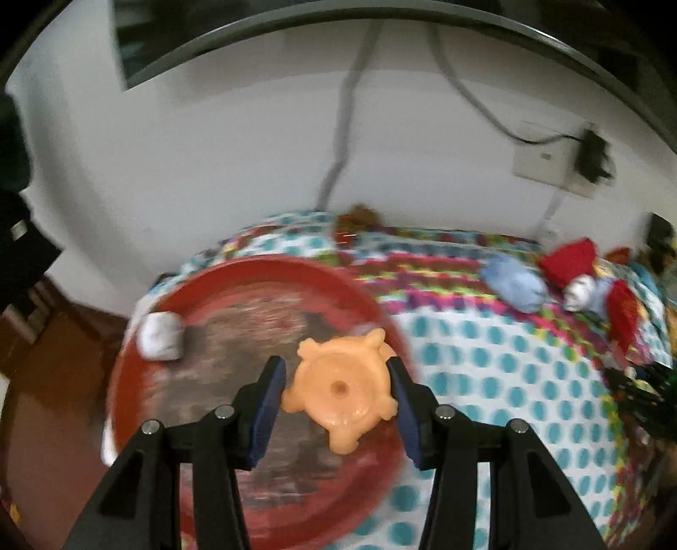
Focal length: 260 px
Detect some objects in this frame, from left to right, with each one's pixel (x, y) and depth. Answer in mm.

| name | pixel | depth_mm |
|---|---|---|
| large red round tray | [340, 504] | 162 |
| brown toy | [342, 383] | 106 |
| brown toy | [360, 218] | 394 |
| light blue plush toy | [509, 278] | 274 |
| white wall socket | [548, 235] | 309 |

